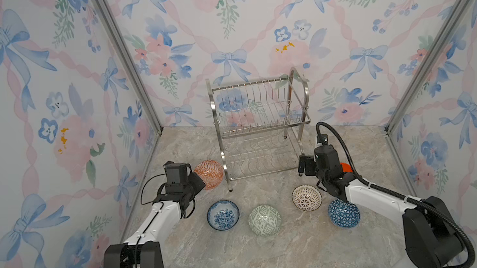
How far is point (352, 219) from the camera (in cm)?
90.4
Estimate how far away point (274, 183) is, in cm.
102.7
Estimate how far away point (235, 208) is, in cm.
90.3
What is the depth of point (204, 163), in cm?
92.2
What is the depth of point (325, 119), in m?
1.227
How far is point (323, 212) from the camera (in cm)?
94.5
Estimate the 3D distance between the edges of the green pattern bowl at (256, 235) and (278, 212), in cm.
11.5
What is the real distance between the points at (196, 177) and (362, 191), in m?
0.515
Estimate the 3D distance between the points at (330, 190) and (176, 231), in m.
0.582
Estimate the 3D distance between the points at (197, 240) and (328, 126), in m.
0.609
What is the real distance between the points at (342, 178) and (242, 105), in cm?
64.3
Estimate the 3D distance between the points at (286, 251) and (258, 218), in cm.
15.4
